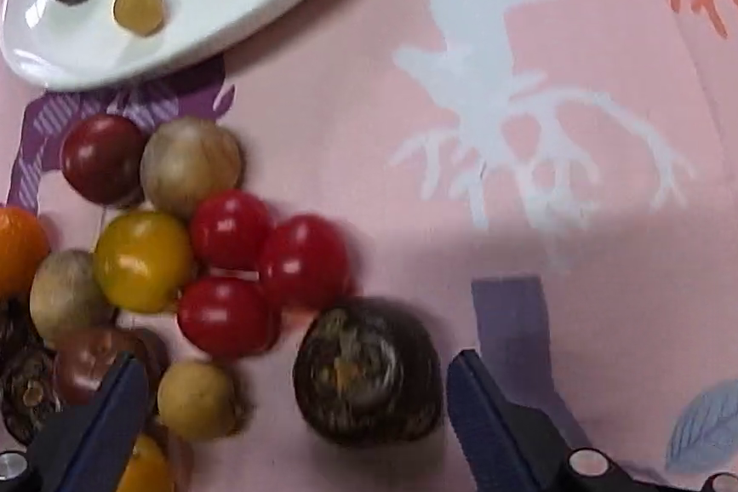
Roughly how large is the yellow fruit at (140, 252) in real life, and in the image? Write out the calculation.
True size ≈ 3.8 cm
Endpoints: (131, 210), (155, 314)
Size in the image = √((155 - 131)² + (314 - 210)²) = 107 px
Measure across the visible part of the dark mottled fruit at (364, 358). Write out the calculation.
True size ≈ 4.5 cm
Endpoints: (359, 298), (372, 445)
Size in the image = √((372 - 359)² + (445 - 298)²) = 148 px
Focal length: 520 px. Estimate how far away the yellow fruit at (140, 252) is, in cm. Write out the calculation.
Distance = focal length × true size / size in the image = 520 × 3.8 / 107 = 18.5 cm
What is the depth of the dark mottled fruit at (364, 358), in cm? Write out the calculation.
Distance = focal length × true size / size in the image = 520 × 4.5 / 148 = 15.8 cm
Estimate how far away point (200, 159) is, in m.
0.19
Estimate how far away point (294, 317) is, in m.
0.18
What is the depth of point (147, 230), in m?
0.18
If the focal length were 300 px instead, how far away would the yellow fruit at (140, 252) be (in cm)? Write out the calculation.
Distance = focal length × true size / size in the image = 300 × 3.8 / 107 = 10.7 cm
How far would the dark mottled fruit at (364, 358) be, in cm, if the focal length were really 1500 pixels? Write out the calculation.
Distance = focal length × true size / size in the image = 1500 × 4.5 / 148 = 45.6 cm
